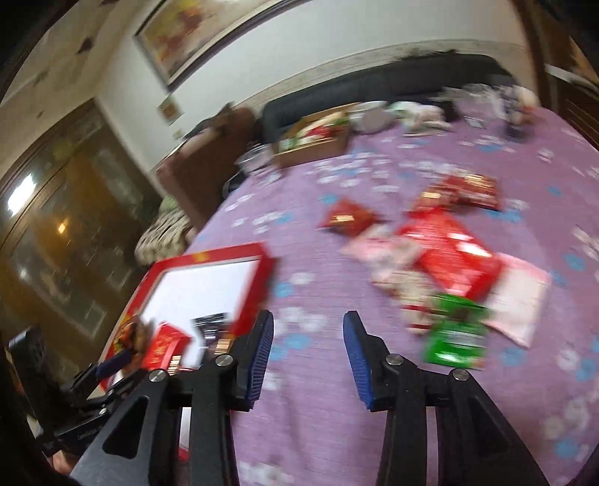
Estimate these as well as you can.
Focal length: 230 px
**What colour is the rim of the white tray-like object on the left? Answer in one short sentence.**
The rim is red.

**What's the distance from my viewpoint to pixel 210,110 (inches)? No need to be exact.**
69 inches

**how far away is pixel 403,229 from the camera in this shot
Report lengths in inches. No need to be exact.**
8 inches

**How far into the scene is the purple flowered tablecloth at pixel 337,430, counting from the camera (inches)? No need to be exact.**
5 inches

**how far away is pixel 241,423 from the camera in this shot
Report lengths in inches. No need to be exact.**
6 inches

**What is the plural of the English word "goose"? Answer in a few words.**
The plural is "geese".

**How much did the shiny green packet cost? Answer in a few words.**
Can't tell from the photo.

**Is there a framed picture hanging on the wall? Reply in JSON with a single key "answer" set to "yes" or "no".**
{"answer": "yes"}

